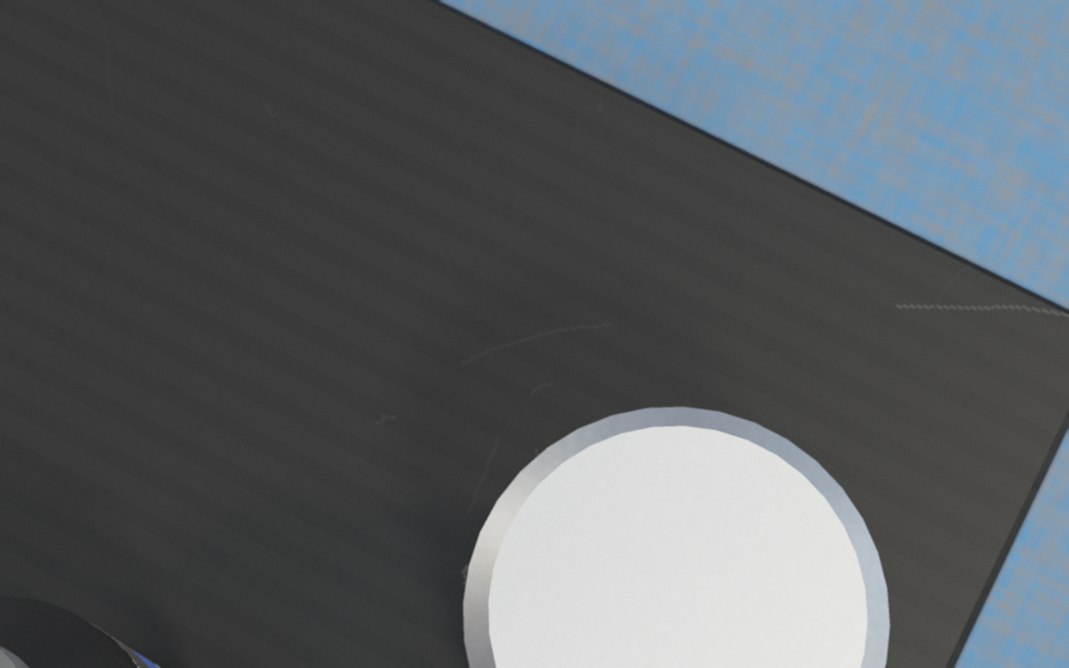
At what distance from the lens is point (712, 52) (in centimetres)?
123.3

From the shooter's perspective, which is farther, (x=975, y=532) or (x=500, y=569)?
(x=975, y=532)

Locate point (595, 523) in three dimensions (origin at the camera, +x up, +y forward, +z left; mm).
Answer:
(-29, 339, -9)

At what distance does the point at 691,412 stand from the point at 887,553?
0.129m

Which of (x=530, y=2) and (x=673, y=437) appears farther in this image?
(x=530, y=2)

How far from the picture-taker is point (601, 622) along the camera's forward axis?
1.098 ft

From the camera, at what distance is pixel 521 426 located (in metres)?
0.468

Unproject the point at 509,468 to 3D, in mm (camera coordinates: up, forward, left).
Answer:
(-29, 465, 5)

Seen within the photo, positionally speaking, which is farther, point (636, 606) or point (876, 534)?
point (876, 534)

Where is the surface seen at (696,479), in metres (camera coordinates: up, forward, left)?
(-0.023, 0.340, -0.025)

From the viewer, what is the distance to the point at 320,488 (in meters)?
0.464

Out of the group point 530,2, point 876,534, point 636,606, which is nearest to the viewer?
point 636,606

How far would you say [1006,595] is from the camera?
45.44 inches

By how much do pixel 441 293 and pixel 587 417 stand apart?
42 mm

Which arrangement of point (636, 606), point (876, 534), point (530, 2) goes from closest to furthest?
point (636, 606)
point (876, 534)
point (530, 2)

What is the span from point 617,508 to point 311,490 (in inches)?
5.47

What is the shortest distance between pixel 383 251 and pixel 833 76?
78.8 centimetres

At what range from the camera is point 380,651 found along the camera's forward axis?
455 mm

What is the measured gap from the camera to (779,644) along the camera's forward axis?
1.095ft

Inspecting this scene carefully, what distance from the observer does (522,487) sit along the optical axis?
1.123 ft

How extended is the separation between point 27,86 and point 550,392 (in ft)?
0.446

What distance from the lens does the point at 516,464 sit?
1.527 ft
